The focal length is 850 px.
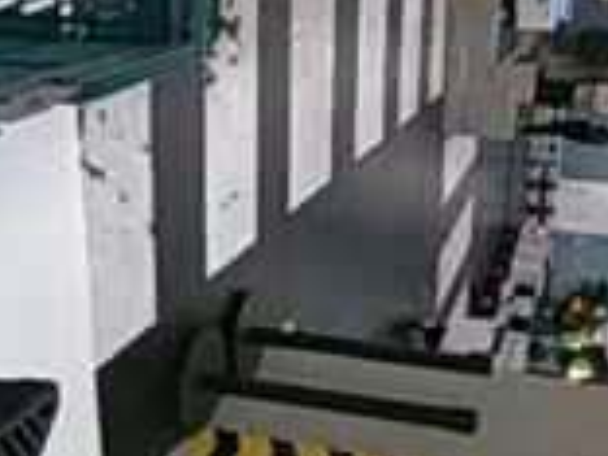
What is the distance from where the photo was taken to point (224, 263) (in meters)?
2.895

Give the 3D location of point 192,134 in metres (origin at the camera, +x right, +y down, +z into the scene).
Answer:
(-0.324, -0.282, 2.536)

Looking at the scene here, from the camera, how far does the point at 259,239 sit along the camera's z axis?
3.149 meters

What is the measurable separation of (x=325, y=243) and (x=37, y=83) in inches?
142.55

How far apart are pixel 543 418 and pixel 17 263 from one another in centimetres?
257.1

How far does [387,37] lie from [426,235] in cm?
228.7

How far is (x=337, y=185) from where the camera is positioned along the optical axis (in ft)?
13.297

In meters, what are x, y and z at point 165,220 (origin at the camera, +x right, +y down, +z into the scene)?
(-0.386, -0.028, 2.455)

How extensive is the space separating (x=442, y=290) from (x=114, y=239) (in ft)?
18.632

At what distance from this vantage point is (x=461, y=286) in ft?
29.353

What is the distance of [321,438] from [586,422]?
90.3cm

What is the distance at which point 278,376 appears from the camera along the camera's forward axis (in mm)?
3317

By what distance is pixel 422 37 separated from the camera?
17.867ft

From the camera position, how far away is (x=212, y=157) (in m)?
2.693

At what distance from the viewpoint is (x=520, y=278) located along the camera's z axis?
1095.7 centimetres

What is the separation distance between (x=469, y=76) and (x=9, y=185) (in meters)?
6.649

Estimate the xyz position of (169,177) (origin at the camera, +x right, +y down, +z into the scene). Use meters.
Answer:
(-0.374, -0.148, 2.434)

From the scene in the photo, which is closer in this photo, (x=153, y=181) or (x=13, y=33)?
(x=13, y=33)

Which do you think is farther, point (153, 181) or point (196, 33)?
point (153, 181)

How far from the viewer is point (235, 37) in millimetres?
2725
